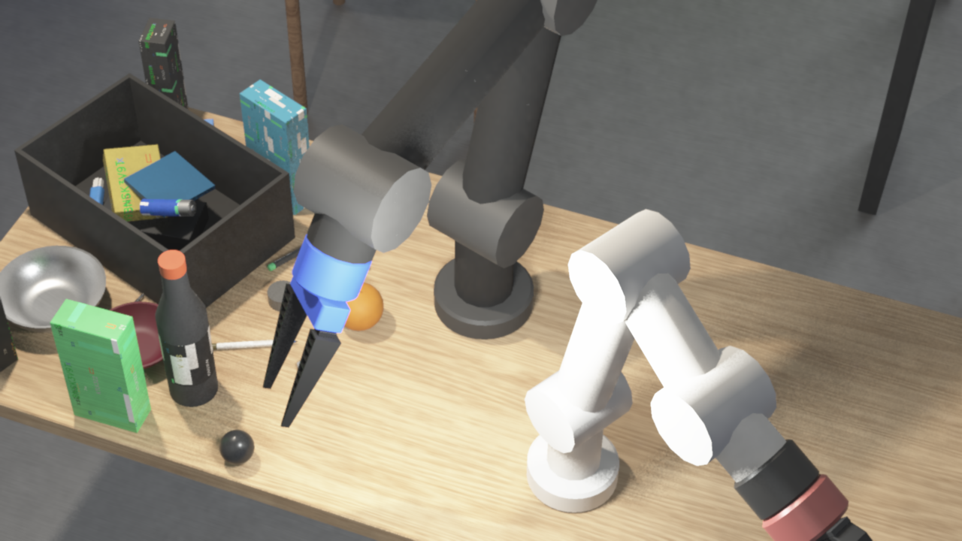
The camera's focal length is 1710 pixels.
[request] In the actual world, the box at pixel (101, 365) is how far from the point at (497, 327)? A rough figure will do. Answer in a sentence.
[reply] The real-world distance between the box at pixel (101, 365) and the point at (497, 327) is approximately 0.5 m.
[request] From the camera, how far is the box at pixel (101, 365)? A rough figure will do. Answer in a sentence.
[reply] The box at pixel (101, 365) sits 2.0 m from the camera.
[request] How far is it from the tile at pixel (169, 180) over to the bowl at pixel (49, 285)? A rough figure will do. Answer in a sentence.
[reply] The tile at pixel (169, 180) and the bowl at pixel (49, 285) sit about 0.2 m from each other.
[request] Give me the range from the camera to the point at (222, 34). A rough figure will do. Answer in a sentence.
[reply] From where the picture was taken, the point at (222, 34) is about 3.8 m away.
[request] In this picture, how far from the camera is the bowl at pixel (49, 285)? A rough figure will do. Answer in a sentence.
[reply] The estimated depth of the bowl at pixel (49, 285) from the camera is 2.2 m.
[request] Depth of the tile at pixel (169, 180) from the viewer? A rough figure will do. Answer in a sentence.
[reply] From the lens, the tile at pixel (169, 180) is about 2.2 m away.
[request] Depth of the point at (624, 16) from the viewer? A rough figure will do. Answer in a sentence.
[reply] The camera depth at the point at (624, 16) is 3.8 m.
